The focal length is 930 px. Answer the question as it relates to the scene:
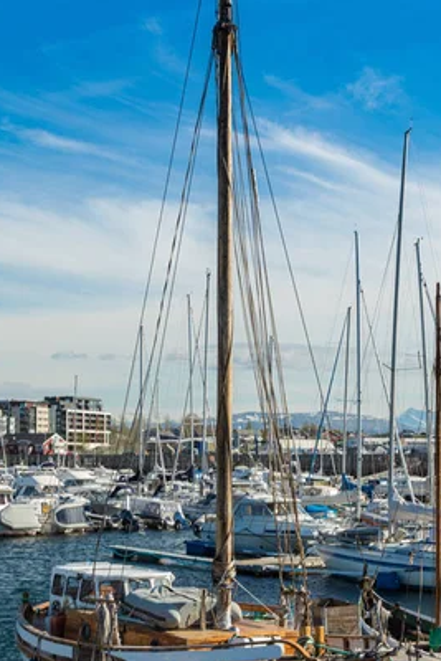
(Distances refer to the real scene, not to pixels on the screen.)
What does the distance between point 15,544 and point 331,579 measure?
86.8ft

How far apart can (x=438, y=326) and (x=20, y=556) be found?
130 ft

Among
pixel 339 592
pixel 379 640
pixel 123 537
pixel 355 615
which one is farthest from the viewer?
pixel 123 537

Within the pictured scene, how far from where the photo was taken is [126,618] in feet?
76.6

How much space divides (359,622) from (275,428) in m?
6.18

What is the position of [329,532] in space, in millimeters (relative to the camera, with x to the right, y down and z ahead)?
(7114, 13211, 59925)

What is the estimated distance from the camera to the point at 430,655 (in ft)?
89.4

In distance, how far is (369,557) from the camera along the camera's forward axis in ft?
160

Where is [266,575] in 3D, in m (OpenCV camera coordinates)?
(2.68, 14.20, 53.06)

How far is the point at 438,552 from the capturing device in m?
30.8

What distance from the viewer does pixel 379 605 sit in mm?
19780

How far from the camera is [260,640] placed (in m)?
19.6

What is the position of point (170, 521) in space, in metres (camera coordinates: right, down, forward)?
(-4.24, 16.34, 78.74)

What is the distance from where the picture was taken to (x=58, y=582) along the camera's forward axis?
25.8m

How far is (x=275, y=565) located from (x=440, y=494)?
23937 millimetres

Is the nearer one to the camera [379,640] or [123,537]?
[379,640]

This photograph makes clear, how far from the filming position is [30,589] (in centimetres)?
4711

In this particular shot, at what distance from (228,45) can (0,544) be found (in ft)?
173

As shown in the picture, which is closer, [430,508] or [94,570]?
[94,570]

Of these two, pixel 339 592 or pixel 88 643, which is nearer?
pixel 88 643

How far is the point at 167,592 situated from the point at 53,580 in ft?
12.7

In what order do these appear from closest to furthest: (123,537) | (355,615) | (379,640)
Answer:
(379,640), (355,615), (123,537)

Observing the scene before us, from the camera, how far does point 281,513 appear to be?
6020cm
